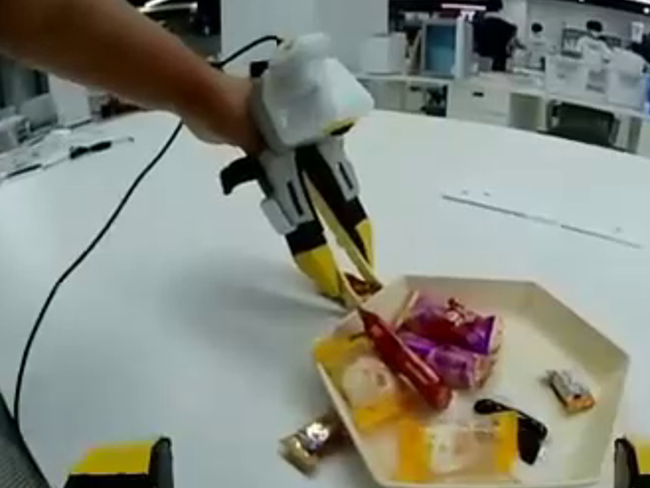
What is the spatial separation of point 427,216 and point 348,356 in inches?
12.50

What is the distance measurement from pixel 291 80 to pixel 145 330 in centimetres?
24.7

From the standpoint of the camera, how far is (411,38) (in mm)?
2725

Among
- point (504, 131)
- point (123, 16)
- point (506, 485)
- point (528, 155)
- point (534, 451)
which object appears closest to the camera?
point (506, 485)

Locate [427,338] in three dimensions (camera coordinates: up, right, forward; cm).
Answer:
(-6.9, 7.3, 28.8)

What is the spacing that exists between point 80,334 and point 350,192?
0.961ft

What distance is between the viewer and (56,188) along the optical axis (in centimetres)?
79.8

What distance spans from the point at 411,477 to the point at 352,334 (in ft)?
0.35

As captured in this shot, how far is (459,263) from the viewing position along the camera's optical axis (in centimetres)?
42.1

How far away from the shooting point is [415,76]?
8.186 ft

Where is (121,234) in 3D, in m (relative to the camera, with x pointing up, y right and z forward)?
(0.016, -0.292, 0.545)

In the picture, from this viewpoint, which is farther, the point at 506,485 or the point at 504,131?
the point at 504,131

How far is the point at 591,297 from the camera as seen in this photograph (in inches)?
13.57

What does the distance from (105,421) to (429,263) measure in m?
0.34

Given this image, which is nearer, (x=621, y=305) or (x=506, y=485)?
(x=506, y=485)

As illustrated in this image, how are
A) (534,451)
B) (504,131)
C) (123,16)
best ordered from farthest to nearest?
(504,131), (123,16), (534,451)

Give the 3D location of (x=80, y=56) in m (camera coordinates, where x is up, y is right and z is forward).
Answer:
(0.135, -0.185, 0.244)

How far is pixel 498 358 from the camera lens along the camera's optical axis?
28.3 cm

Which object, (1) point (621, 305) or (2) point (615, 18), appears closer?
(1) point (621, 305)

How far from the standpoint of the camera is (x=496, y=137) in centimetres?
95.7

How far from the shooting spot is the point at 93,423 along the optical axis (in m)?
0.25

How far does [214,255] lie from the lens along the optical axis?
468 millimetres

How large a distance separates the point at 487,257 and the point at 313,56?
0.935ft
